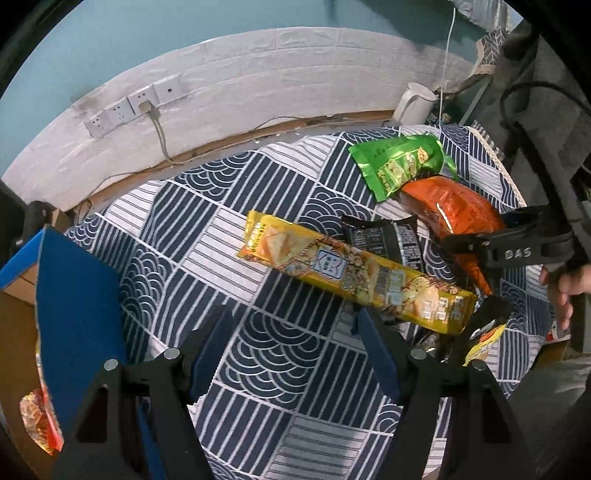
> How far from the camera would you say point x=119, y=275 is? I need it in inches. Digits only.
7.6
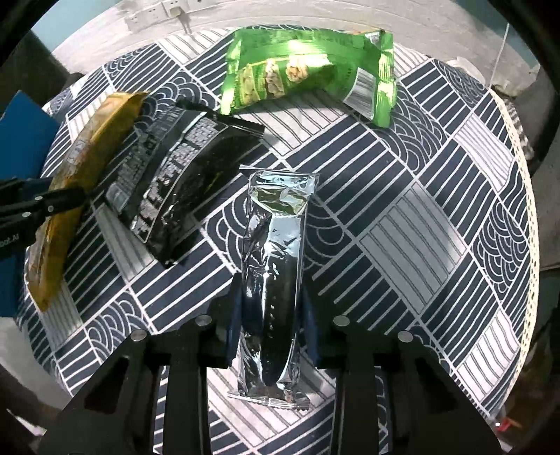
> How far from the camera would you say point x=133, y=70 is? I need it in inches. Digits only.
6.4
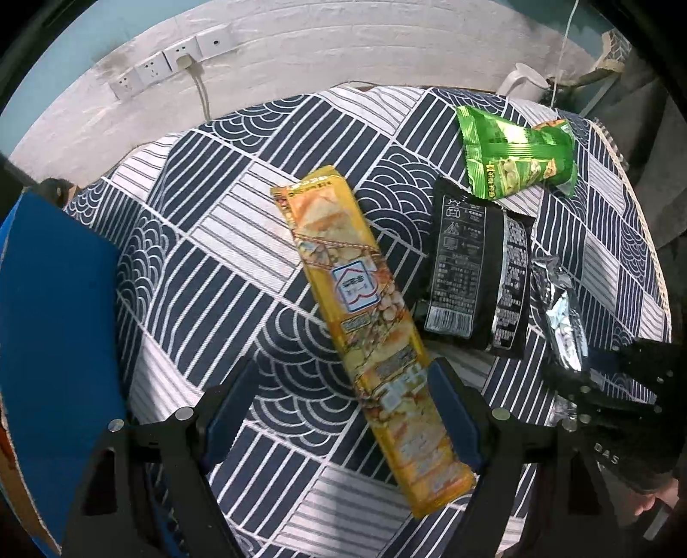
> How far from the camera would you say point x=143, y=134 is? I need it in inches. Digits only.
20.0
